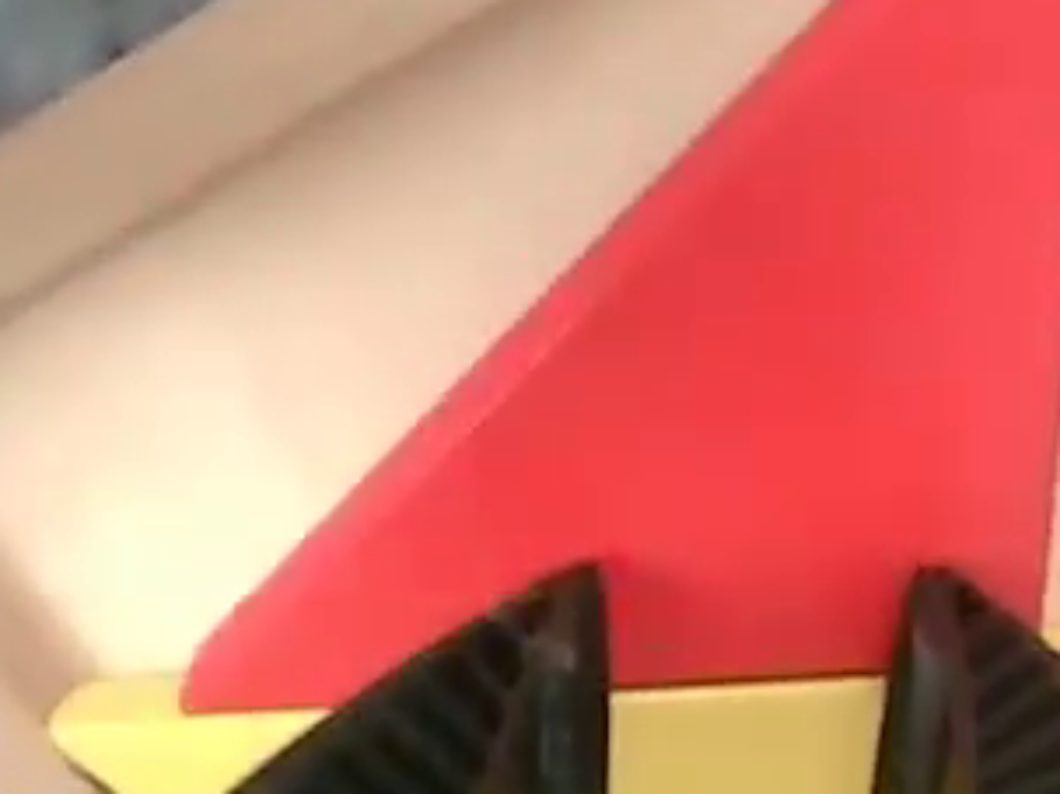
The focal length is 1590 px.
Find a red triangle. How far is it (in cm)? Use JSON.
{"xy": [785, 397], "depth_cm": 12.4}
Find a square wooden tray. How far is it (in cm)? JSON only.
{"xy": [40, 414], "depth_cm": 12.6}
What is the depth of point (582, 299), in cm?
12.1
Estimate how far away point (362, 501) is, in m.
0.13
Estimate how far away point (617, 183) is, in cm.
12.4
